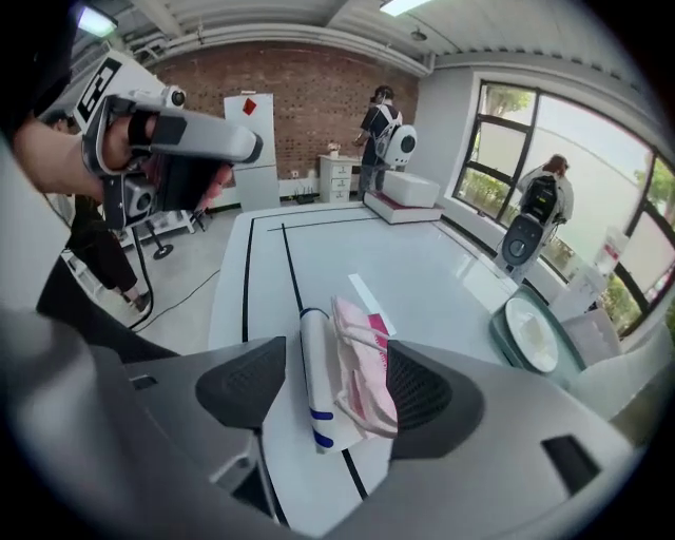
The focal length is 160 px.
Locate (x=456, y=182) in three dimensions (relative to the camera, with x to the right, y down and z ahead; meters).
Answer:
(2.144, -1.438, 2.223)

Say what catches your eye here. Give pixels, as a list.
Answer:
- crumpled pink-and-white trash (362, 364)

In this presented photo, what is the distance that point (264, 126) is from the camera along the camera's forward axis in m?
1.369

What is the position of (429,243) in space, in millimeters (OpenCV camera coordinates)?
(234, -53, 355)

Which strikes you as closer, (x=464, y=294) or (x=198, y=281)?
(x=464, y=294)

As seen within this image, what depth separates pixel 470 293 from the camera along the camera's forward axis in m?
0.238

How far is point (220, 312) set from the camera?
0.189 meters

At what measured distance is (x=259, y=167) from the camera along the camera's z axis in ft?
5.543

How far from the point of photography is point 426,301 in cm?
22.6

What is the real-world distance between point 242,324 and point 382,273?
227 mm

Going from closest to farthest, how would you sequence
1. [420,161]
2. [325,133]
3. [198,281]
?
[198,281]
[325,133]
[420,161]

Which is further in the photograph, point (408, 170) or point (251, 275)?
point (408, 170)

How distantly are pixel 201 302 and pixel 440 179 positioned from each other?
3668 millimetres

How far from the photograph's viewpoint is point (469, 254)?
0.331m

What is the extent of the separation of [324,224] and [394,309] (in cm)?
26.0

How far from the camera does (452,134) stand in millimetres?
1782

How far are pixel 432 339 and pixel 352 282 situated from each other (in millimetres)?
142

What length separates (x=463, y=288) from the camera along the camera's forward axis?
0.814 feet
